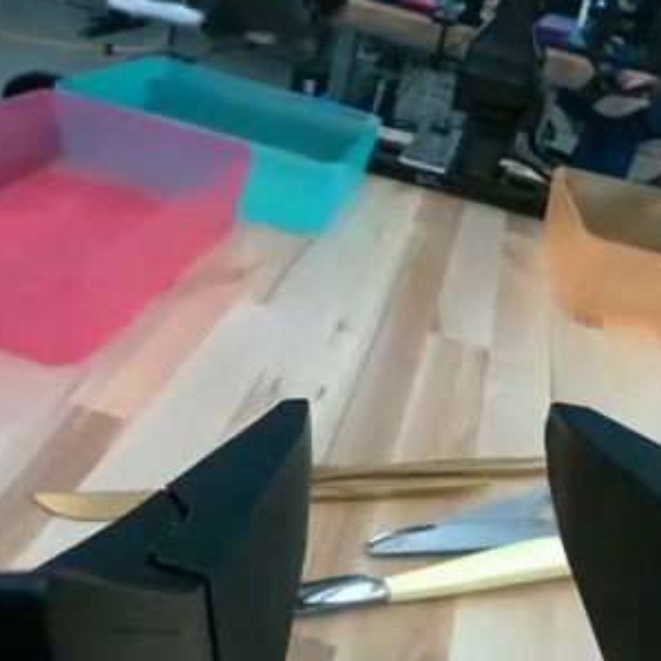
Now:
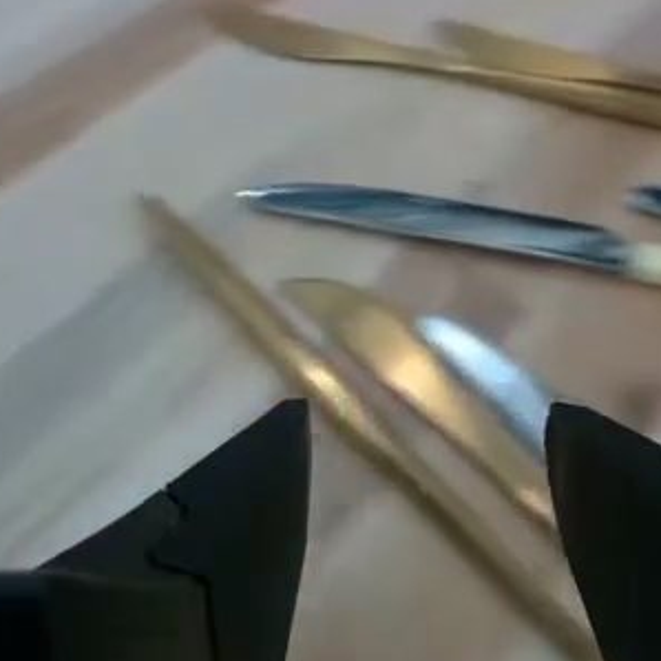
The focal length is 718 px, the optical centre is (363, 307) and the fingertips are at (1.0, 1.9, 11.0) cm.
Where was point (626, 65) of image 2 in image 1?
[330, 464]
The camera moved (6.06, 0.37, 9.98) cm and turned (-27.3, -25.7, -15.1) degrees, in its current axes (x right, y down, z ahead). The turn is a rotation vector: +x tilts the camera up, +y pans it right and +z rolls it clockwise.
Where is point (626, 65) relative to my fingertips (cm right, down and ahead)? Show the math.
Same point in image 1: (330, 464)
Lens distortion: small
Without the rotation = (330, 464) rotated by (27.3, 25.7, 15.1) degrees = (677, 143)
Disparity in y = 143 - 65 = 78 px
Pixels from centre = 143 - 307 = -164 px
Depth = (focal length × move down - pixels from centre × move ahead) / disparity = (718 × 0.37 - (-164) × 9.98) / 78 = (265.66 - (-1636.72)) / 78 = 1902.38 / 78 = 24.4 cm
Right of the camera = (x - centre x) × depth / focal length = (626 - 363) × 24.4 / 718 = 8.9 cm
Down from the camera = (y - centre y) × depth / focal length = (65 - 307) × 24.4 / 718 = -8.2 cm
From the fingertips = (right, down, depth) - fingertips = (8.9, -8.2, 24.4) - (1.0, 1.9, 11.0) = (7.9, -10.1, 13.4) cm
Would closing now pinch that exact spot? no
